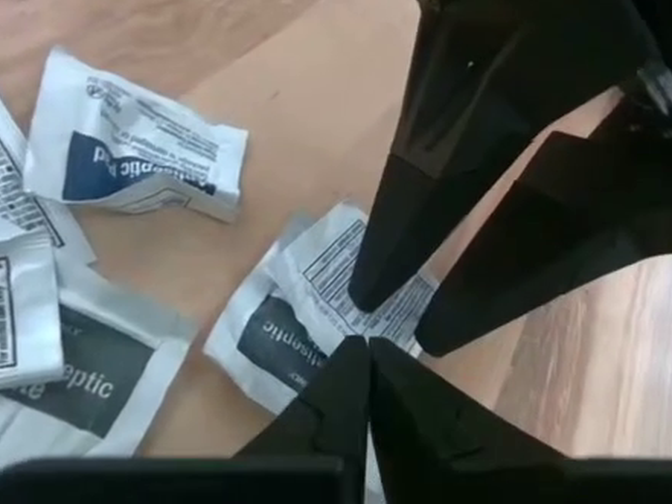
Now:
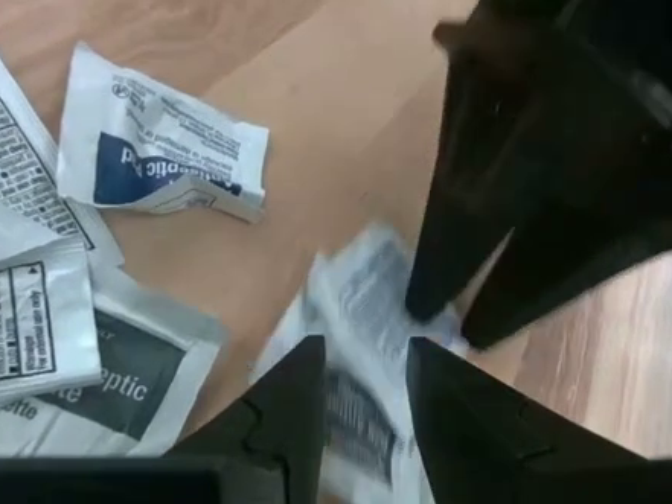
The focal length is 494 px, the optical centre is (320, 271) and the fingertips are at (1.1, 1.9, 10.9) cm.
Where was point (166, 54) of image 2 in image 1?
[145, 57]
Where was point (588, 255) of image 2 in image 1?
[566, 249]
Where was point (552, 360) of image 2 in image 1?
[543, 362]
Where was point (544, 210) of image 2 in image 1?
[525, 207]
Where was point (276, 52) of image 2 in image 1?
[257, 58]
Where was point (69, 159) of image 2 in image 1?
[38, 156]
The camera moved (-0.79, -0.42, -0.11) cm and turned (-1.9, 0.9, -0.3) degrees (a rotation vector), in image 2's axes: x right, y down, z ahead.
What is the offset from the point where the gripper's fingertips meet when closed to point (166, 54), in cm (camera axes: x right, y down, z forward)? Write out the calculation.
Match in image 1: (145, 57)
Lens distortion: small
Without the rotation = (145, 57) rotated by (1.9, -0.9, 0.3) degrees = (135, 35)
Disparity in x = 135 − 166 = -31 px
Pixels from centre = 135 − 320 = -185 px
Depth = (focal length × move right − pixels from centre × move ahead) / disparity = (494 × (-0.79) − (-185) × (-0.11)) / (-31) = (-390.26 − 20.35) / (-31) = -410.61 / (-31) = 13.2 cm
Right of the camera = (x − centre x) × depth / focal length = (166 − 320) × 13.2 / 494 = -4.1 cm
Down from the camera = (y − centre y) × depth / focal length = (54 − 271) × 13.2 / 494 = -5.8 cm
From the fingertips = (right, down, depth) − fingertips = (-4.1, -5.8, 13.2) − (1.1, 1.9, 10.9) = (-5.2, -7.7, 2.3) cm
Is that point where the fingertips would close? no
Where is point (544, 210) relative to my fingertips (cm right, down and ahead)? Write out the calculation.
Match in image 1: (525, 207)
Lens distortion: small
Without the rotation = (525, 207) rotated by (1.9, -0.9, 0.3) degrees = (517, 192)
Disparity in x = 517 − 544 = -27 px
Pixels from centre = 517 − 320 = 197 px
Depth = (focal length × move right − pixels from centre × move ahead) / disparity = (494 × (-0.79) − 197 × (-0.11)) / (-27) = (-390.26 − (-21.67)) / (-27) = -368.59 / (-27) = 13.7 cm
Right of the camera = (x − centre x) × depth / focal length = (544 − 320) × 13.7 / 494 = 6.2 cm
Down from the camera = (y − centre y) × depth / focal length = (210 − 271) × 13.7 / 494 = -1.7 cm
From the fingertips = (right, down, depth) − fingertips = (6.2, -1.7, 13.7) − (1.1, 1.9, 10.9) = (5.1, -3.6, 2.8) cm
Is that point where the fingertips would close? no
